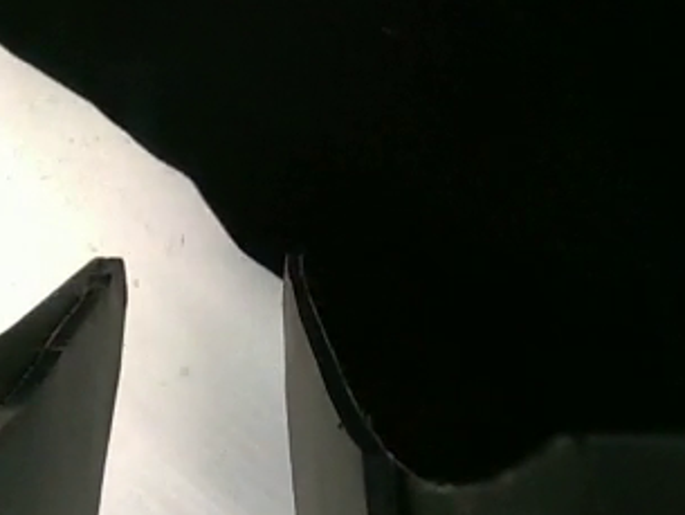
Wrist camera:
From the camera's point of view, is the surface at (230, 66) or the surface at (299, 309) farther away?
Answer:
the surface at (230, 66)
How far does the surface at (180, 48) lie from the point of view of this shot?
Answer:
approximately 180 mm
Distance between the surface at (254, 495) and the surface at (129, 394) please
Answer:
approximately 39 mm
Check the photo: how much farther is the surface at (129, 394) than the surface at (344, 214)?
Answer:
approximately 38 mm
Can you tell how far the surface at (254, 495) is from the camera?
Answer:
approximately 206 mm
What distance separates the surface at (39, 1) from the camera?
Answer:
approximately 190 mm
Q: distance between the surface at (39, 1) and the surface at (230, 66)?
Answer:
approximately 51 mm
